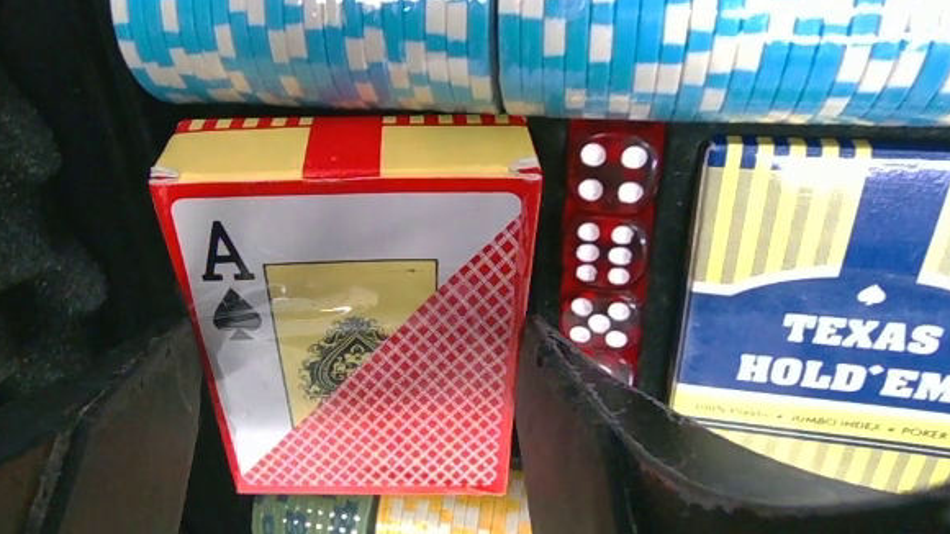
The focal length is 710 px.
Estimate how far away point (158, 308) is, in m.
0.169
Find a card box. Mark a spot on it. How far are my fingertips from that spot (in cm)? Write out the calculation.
Where the fingertips would meet: pixel (361, 328), depth ≈ 14.8 cm
Card box: pixel (351, 221), depth ≈ 11.9 cm
Forward = object depth - fingertip depth = 11.9 - 14.8 = -2.9 cm
Right of the fingertips ≈ 0.0 cm
Down from the fingertips ≈ -2.3 cm
Distance = √(forward² + right² + down²) = √((-2.9)² + 0.0² + (-2.3)²) = 3.7 cm
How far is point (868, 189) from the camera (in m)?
0.122
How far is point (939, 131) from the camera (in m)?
0.117
